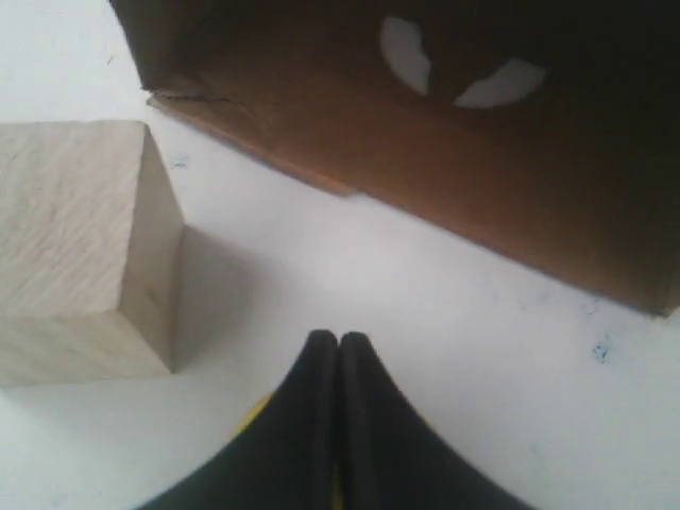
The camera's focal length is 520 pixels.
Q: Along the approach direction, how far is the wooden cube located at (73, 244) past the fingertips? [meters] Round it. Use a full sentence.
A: The fingertips would draw level with the wooden cube located at (73, 244) after a forward move of 0.03 m.
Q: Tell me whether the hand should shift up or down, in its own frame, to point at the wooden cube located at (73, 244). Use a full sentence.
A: For pointing at the wooden cube located at (73, 244), the required vertical shift in the gripper's frame is up.
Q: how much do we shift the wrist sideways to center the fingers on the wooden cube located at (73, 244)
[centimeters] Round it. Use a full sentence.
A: Measured left/right from the fingertips, the wooden cube located at (73, 244) sits 7 cm to the left.
